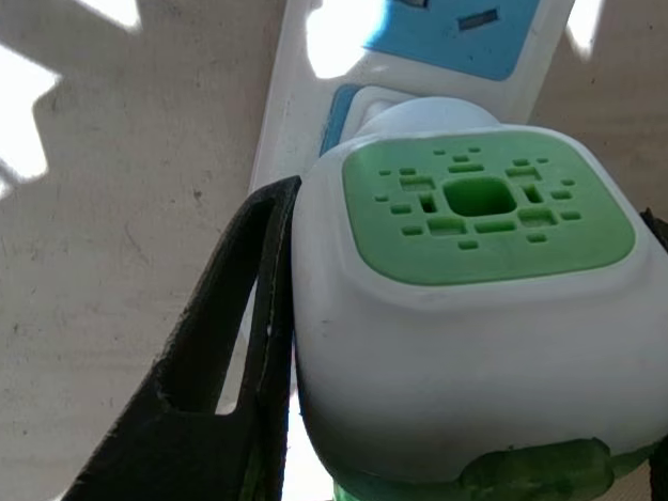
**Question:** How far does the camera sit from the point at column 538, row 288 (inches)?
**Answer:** 3.7

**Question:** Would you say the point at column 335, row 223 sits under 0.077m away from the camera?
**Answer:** nope

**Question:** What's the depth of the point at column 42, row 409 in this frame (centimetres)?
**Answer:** 19.9

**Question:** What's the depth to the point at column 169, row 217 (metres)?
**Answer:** 0.182

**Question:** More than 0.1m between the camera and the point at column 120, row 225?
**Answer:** yep

